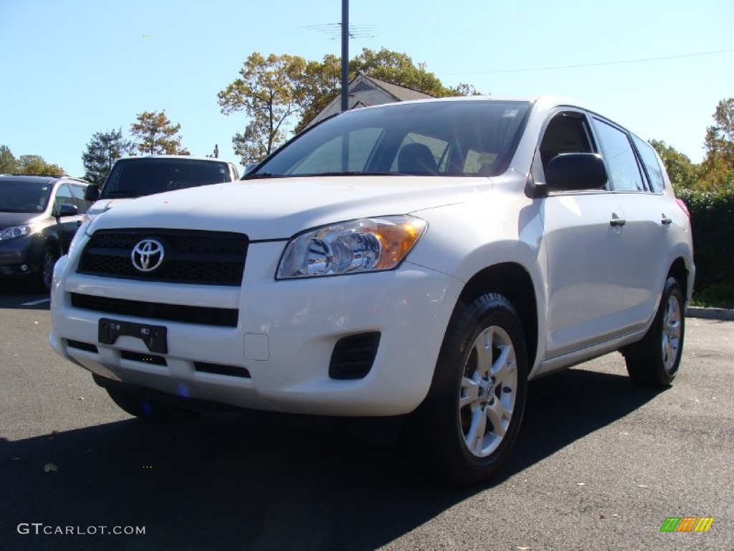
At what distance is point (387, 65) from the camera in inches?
2122

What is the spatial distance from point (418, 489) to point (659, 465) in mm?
1270

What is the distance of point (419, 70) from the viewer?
53.1m

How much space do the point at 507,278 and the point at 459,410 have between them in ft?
2.50

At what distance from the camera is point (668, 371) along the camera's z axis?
5.63m

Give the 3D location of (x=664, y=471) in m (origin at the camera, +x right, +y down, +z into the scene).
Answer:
(1.40, 0.93, 3.74)

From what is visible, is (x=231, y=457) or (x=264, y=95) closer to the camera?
(x=231, y=457)

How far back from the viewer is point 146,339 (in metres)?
3.11

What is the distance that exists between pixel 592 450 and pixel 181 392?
6.94 feet

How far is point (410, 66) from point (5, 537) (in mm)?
53573

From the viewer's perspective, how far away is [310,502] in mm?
3211

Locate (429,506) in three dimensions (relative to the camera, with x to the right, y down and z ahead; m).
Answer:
(0.25, 0.93, 3.20)

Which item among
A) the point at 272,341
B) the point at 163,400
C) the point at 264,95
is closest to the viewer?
the point at 272,341

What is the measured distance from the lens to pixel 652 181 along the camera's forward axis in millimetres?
5664

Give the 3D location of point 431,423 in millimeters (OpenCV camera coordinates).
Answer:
(256, 584, 3117)

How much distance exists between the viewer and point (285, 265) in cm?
297

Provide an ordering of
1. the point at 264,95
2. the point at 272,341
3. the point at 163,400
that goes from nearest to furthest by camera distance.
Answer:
the point at 272,341, the point at 163,400, the point at 264,95

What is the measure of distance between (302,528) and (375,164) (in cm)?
199

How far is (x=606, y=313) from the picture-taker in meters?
4.43

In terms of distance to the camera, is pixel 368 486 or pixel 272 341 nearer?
pixel 272 341

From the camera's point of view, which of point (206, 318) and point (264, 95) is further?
point (264, 95)

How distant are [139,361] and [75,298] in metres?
0.54

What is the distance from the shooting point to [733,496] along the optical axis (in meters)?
3.42
